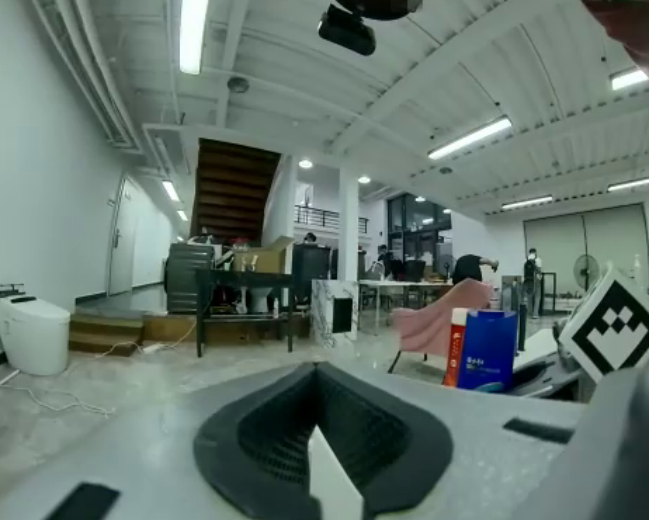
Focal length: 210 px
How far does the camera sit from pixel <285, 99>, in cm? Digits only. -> 215.8
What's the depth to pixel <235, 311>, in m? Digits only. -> 2.311
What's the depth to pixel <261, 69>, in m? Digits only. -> 1.686
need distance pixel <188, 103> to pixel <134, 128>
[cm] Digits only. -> 79.2
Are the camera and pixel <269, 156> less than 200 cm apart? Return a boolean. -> False
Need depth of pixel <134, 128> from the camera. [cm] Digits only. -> 182.3
